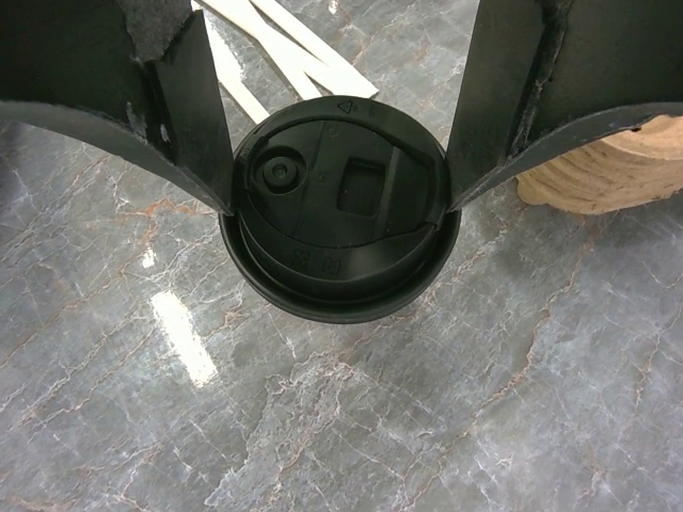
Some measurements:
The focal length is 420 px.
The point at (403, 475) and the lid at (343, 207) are 14.7 cm apart.
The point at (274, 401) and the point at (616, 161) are 19.1 cm apart.
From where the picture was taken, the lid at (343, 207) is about 14.0 cm away.
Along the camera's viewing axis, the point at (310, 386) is 22.1 cm out.
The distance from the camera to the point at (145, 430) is 21.5 cm.
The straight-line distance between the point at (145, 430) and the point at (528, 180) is 23.2 cm.
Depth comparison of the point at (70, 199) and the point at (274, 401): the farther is the point at (70, 199).
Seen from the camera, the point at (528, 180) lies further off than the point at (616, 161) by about 4.1 cm.
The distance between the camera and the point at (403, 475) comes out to 20.8 cm.
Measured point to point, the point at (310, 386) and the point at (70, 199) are 18.4 cm apart.
